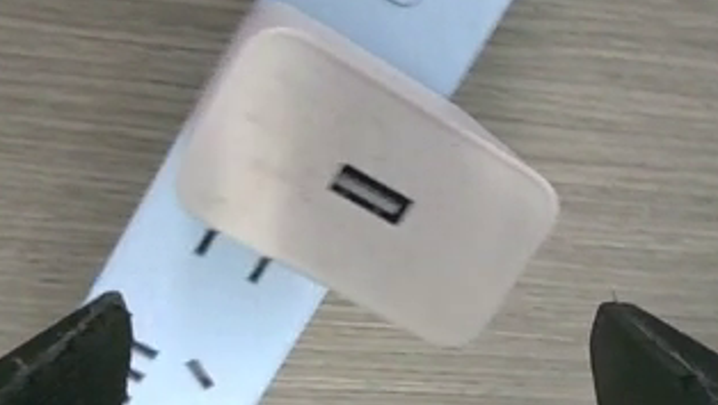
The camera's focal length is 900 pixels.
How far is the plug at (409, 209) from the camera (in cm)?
14.0
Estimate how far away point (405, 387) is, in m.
0.24
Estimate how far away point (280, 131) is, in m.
0.14
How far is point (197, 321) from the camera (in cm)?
19.3
